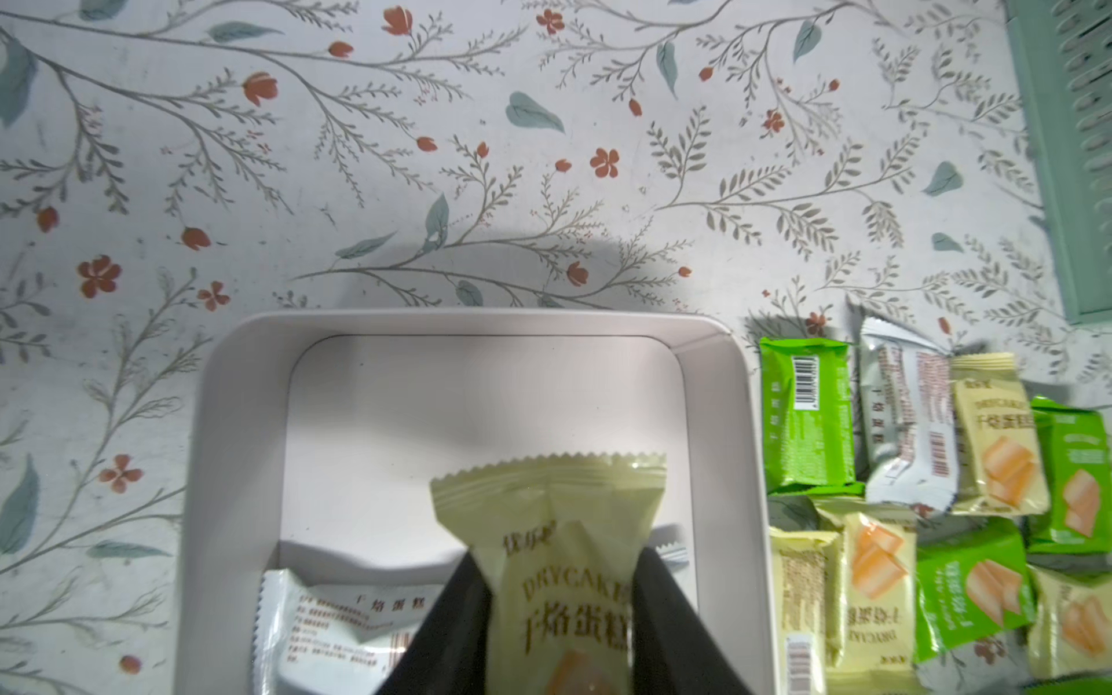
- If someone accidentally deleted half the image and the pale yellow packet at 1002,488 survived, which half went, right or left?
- left
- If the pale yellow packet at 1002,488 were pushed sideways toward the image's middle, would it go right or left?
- left
